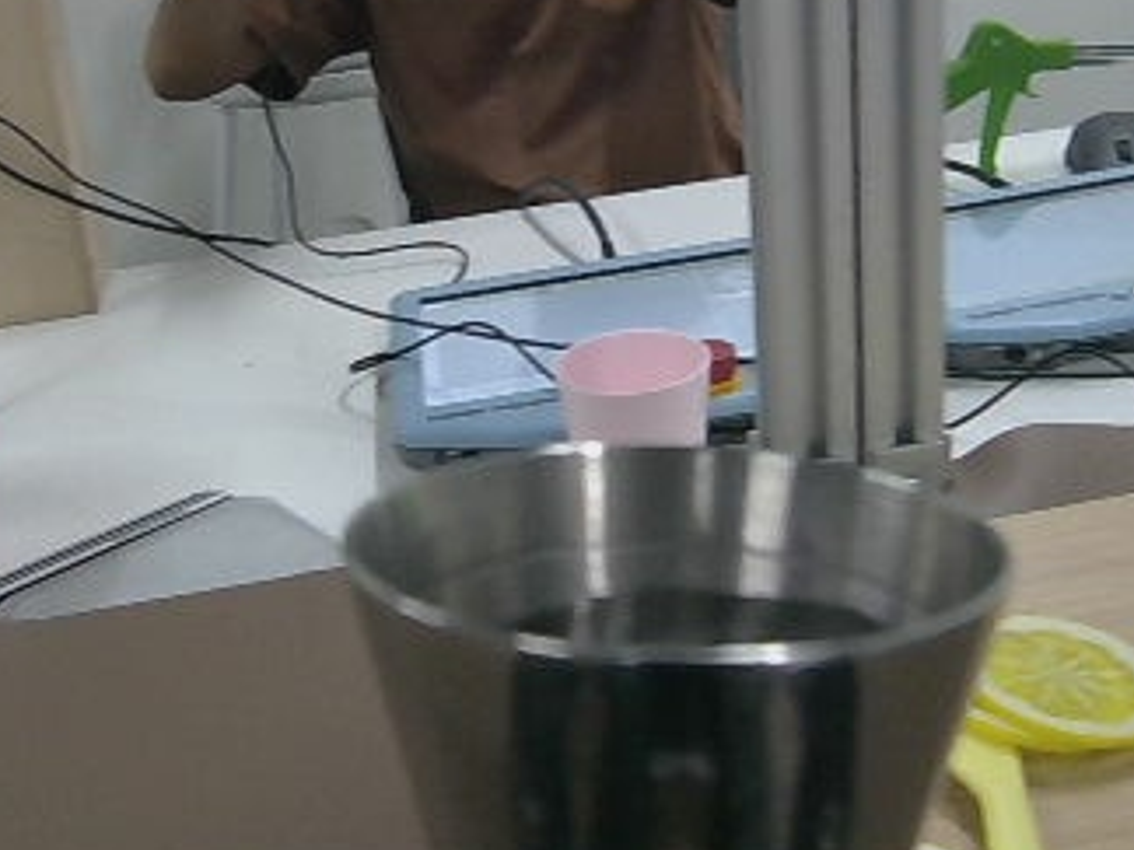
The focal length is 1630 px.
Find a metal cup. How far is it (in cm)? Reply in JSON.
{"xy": [677, 673], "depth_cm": 16.8}
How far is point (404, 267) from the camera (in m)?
1.202
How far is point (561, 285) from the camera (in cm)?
104.2
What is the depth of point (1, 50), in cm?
111.1
